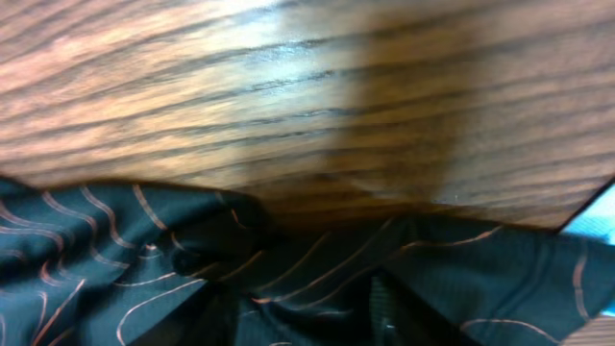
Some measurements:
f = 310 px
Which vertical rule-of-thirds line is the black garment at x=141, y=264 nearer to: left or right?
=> left
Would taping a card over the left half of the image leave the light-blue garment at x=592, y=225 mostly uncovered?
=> yes
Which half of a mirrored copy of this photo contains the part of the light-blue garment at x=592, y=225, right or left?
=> left
